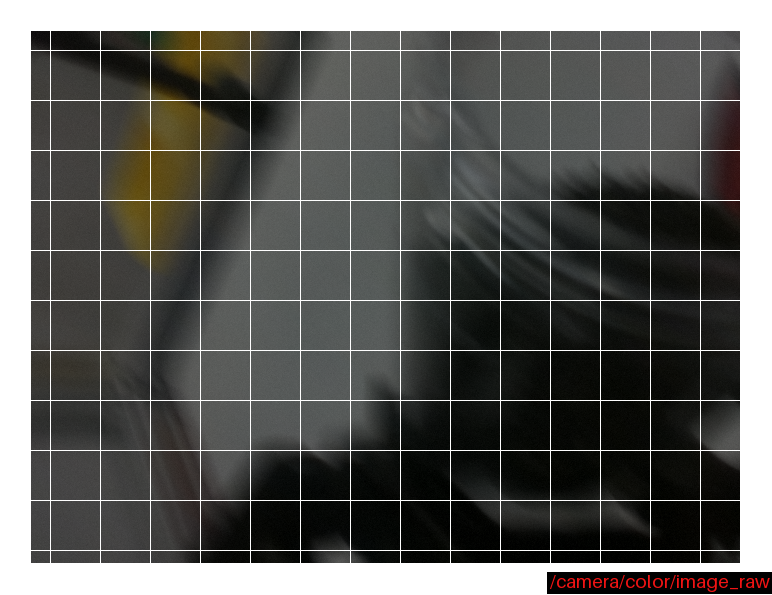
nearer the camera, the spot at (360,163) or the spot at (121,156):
spot at (360,163)
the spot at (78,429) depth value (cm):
74.4
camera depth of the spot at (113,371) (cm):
77.2
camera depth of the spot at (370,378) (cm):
42.7
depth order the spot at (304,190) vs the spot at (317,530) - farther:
spot at (304,190)
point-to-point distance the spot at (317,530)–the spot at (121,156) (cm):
128.4
